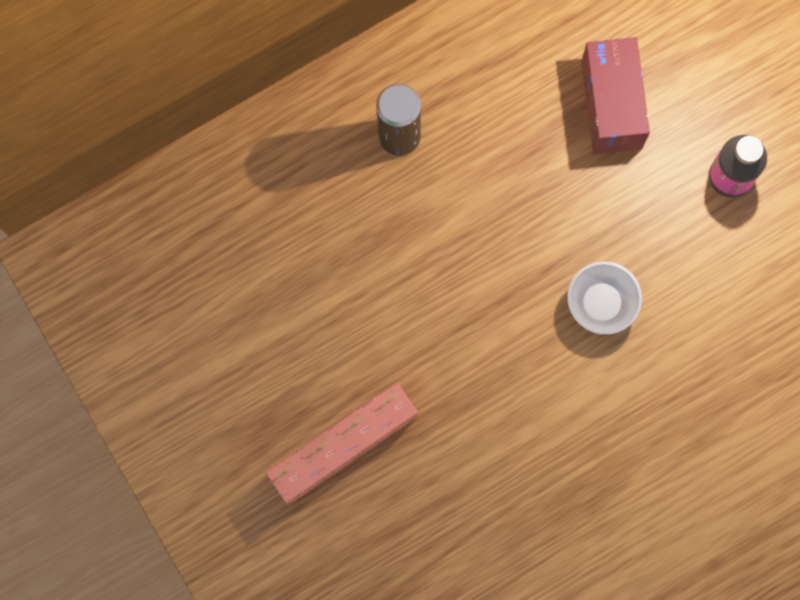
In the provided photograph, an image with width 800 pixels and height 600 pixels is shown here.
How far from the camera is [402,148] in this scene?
2.024 meters

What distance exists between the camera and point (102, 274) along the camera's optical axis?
2036 mm

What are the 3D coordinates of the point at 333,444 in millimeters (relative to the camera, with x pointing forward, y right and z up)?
(1953, -79, -171)

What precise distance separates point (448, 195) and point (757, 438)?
48.0 centimetres

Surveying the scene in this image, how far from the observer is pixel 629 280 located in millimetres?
2004

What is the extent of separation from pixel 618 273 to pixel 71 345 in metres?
0.675

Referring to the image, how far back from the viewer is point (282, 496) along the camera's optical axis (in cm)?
194.2

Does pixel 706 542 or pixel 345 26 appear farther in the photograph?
pixel 345 26

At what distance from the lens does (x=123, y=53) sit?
6.724ft

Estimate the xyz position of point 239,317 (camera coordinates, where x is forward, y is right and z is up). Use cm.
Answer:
(202.4, -19.7, -2.2)

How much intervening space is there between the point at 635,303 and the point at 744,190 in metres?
0.195

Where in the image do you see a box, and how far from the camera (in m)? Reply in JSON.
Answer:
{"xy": [615, 95], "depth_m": 1.999}

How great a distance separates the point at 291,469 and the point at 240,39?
0.623m

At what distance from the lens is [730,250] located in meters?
2.033

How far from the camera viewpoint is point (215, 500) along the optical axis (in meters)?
1.981

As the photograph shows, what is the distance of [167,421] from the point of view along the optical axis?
78.75 inches

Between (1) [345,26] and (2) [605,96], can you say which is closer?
(2) [605,96]

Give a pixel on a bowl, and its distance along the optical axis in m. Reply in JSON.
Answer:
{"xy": [604, 297], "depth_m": 2.019}
